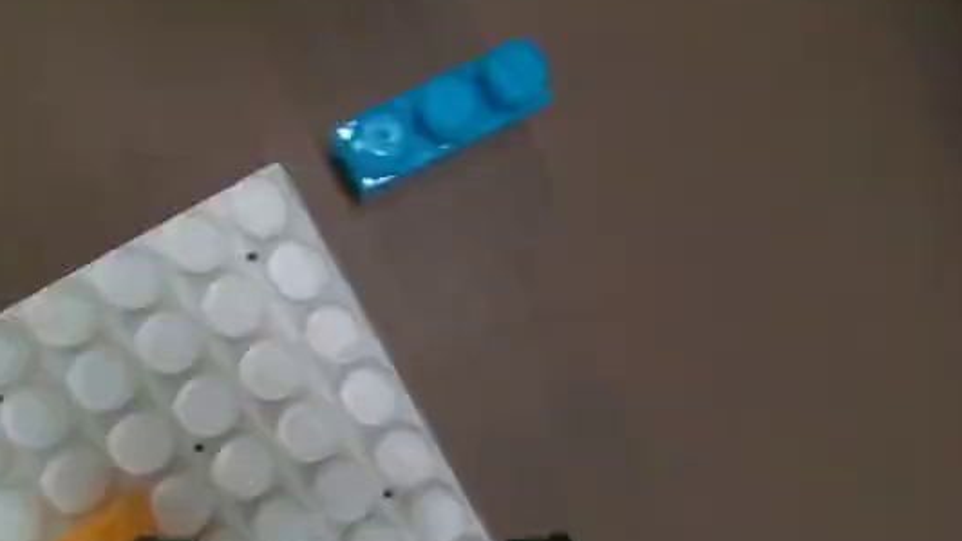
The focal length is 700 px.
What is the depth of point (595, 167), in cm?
35.1
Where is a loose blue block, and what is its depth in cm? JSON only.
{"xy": [443, 113], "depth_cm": 28.5}
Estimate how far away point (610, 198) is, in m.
0.353
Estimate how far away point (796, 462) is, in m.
0.376
